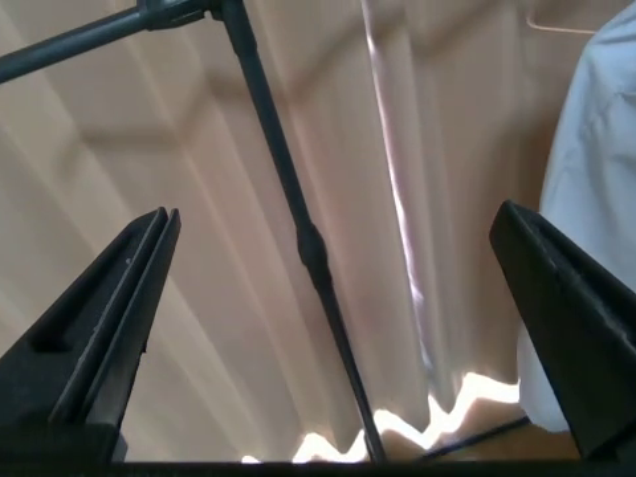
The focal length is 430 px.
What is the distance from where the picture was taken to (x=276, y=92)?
1.958ft

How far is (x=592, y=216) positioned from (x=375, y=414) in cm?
80.1

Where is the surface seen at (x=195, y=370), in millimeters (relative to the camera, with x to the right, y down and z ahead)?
(-254, 273, 890)

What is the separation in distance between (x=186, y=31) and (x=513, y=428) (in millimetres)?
1077

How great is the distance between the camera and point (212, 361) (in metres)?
0.84

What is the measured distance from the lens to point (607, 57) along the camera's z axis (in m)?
0.45

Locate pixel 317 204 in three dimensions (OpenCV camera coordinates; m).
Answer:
(-0.002, -0.057, 0.732)

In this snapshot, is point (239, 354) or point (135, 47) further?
point (239, 354)

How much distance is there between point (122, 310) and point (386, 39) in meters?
0.52

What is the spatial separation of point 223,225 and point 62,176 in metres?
0.23

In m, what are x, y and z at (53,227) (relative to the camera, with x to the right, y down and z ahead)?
(-0.393, -0.017, 0.629)

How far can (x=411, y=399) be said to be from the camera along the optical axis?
3.524 ft

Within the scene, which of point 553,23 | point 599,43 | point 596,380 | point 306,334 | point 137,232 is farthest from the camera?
point 306,334

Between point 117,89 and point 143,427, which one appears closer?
point 117,89

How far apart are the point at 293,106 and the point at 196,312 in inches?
14.97

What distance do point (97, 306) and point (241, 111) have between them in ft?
1.57

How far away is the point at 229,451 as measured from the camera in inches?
44.26

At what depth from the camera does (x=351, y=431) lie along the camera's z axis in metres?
1.14

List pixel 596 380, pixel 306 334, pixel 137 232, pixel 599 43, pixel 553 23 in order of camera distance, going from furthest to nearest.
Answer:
pixel 306 334 > pixel 553 23 > pixel 599 43 > pixel 137 232 > pixel 596 380

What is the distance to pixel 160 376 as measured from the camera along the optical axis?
890mm

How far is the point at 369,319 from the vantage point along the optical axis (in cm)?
91.5

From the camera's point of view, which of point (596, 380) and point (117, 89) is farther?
point (117, 89)

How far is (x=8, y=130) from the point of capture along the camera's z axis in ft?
1.76
